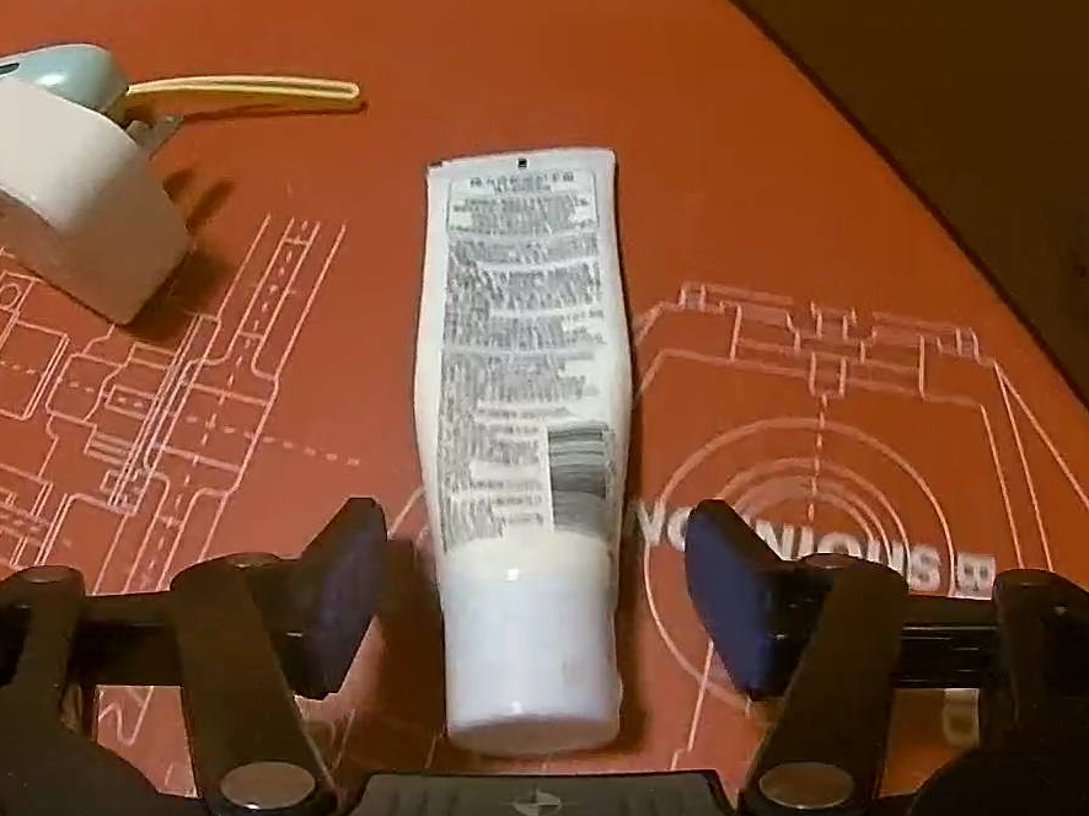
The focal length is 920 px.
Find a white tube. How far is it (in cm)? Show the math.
Pixel: (524, 375)
Edges: (419, 458), (629, 449)
Apparent size = sqrt((629 - 419)^2 + (458 - 449)^2) = 210 px
Physical size: about 3.3 cm
Distance from the camera = focal length * physical size / apparent size = 920 * 3.3 / 210 = 14.5 cm
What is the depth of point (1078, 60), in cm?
13.8
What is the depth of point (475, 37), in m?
0.250
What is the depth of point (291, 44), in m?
0.255
